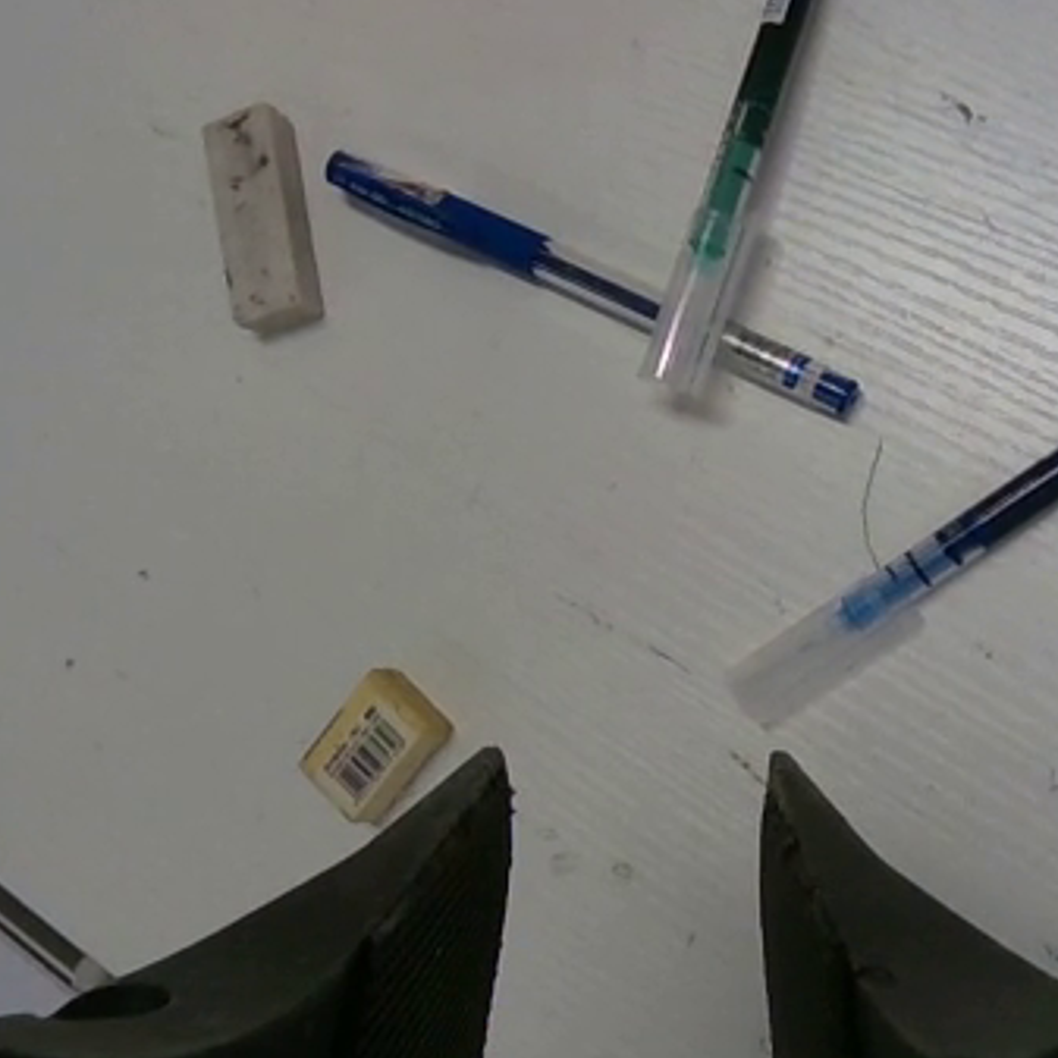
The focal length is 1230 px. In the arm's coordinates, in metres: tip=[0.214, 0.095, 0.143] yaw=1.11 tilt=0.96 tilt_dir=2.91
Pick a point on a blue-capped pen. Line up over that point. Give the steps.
Blue-capped pen: pixel (1031, 497)
Where the gripper would land: (835, 736)
Gap right in the picture ≈ 0.043 m
Gap up in the picture ≈ 0.050 m
Picture right, in the arm's axes = (cos(yaw), sin(yaw)) = (cos(1.11), sin(1.11)) = (0.445, 0.896)
Picture up, in the arm's axes = (-sin(yaw), cos(yaw)) = (-0.896, 0.445)
Move = gap right · picture right + gap up · picture up = 0.043 · (0.445, 0.896) + 0.050 · (-0.896, 0.445) = (-0.026, 0.061) m
Goal = tip + move = (0.214, 0.095) + (-0.026, 0.061) = (0.188, 0.156) m
Distance to move = √((-0.026)² + 0.061²) = 0.066 m
Lined up to begin with (within 0.02 m)? 0.066 ≥ 0.02, so no
